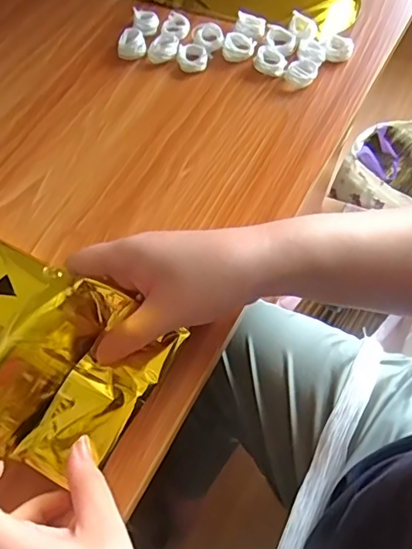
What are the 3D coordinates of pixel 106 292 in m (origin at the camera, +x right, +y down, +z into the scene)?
(-0.064, 0.011, 0.328)

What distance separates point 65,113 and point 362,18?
302 mm

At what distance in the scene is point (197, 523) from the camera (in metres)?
1.033

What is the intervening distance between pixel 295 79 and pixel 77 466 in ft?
1.218

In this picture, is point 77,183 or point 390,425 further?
point 390,425

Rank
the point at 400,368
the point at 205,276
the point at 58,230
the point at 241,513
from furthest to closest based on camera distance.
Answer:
the point at 241,513, the point at 400,368, the point at 58,230, the point at 205,276

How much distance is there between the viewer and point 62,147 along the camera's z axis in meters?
0.441

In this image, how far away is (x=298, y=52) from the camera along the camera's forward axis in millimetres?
485

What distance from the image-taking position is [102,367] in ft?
1.081

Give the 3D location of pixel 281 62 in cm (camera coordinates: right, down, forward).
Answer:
(7.0, -19.6, 47.6)

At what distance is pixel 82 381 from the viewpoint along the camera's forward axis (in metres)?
0.323

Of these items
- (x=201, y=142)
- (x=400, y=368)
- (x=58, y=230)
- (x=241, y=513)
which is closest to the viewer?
(x=58, y=230)

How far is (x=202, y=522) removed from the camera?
1034 millimetres

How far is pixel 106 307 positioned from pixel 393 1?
49.6cm

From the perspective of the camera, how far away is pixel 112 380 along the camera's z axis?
0.325 metres

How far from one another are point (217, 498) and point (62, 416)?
830 millimetres

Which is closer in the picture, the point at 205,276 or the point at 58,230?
the point at 205,276

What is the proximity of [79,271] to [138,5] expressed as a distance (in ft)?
1.089

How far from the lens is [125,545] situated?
0.258m

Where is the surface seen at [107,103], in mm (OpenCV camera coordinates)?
(-88, -153, 458)

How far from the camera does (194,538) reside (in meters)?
1.022

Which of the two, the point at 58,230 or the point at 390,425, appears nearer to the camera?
the point at 58,230

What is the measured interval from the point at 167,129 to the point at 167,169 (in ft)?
0.147
